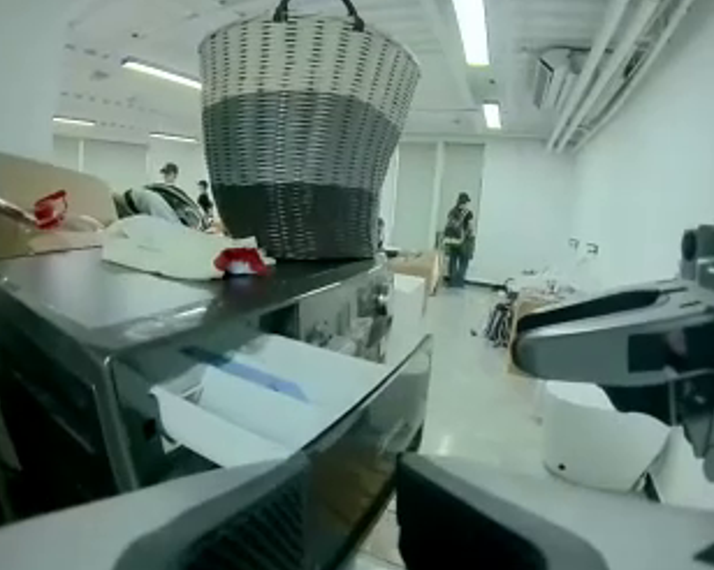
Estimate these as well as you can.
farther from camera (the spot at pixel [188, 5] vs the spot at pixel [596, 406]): The spot at pixel [188, 5].
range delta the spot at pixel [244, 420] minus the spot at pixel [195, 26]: -2.36 m.
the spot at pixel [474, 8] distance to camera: 1.69 m.
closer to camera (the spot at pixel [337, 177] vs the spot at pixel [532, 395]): The spot at pixel [337, 177].
